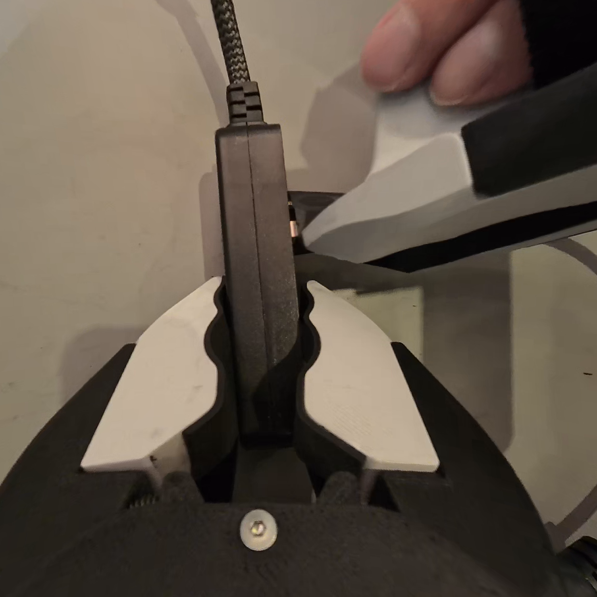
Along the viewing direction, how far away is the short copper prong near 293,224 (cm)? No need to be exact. about 12 cm
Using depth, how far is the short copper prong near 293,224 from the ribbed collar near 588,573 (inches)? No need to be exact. about 7 in
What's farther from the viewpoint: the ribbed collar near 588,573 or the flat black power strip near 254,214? the ribbed collar
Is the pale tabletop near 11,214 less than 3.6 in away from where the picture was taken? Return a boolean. false
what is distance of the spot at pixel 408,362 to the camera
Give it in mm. about 90 mm
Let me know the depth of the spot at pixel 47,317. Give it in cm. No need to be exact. about 12 cm
